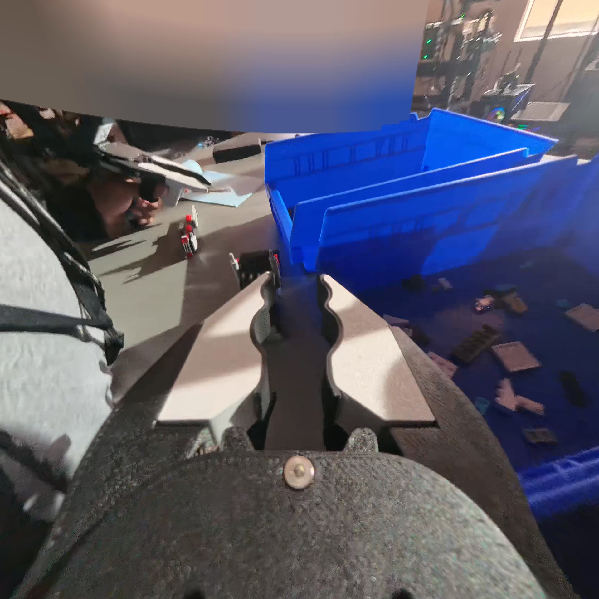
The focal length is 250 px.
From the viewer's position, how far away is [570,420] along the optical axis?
17.8 cm

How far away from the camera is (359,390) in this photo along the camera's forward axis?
0.071m

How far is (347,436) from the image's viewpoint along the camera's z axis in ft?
0.624

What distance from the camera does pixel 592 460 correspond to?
0.335 feet

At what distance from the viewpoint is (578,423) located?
17.6cm

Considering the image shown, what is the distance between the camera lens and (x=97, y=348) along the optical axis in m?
0.201

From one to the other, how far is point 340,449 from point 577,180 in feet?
1.133

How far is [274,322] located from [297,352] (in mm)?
37

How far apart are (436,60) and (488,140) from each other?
8.785 feet

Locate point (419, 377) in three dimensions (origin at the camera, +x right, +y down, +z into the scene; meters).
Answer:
(0.036, 0.024, 0.076)

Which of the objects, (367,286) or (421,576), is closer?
(421,576)

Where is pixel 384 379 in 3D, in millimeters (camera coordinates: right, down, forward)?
(25, 24, 75)

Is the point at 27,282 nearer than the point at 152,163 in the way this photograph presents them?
Yes

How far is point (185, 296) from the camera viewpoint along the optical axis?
321 mm

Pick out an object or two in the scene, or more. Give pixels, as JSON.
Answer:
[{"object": "bright window", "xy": [560, 20]}]

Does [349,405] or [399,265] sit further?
[399,265]

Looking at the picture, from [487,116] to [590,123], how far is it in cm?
93.1

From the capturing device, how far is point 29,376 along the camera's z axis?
13.2cm
